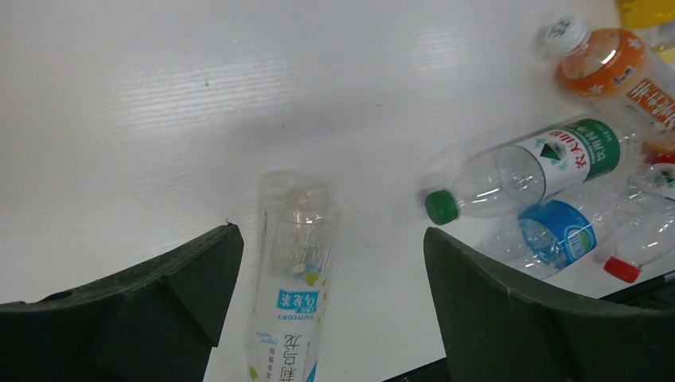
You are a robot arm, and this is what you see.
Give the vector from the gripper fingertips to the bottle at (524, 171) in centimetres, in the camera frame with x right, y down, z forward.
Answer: (17.4, -3.8, 17.0)
